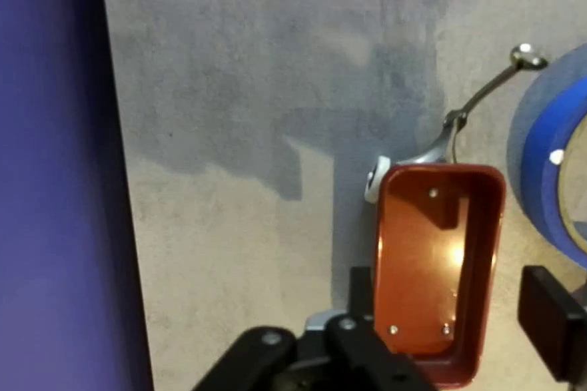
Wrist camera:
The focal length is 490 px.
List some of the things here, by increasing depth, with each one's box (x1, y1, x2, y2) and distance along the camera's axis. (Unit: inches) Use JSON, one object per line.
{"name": "silver metal tool", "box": [364, 43, 548, 203], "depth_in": 8.4}
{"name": "brown plastic tray", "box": [374, 164, 505, 388], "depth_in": 8.6}

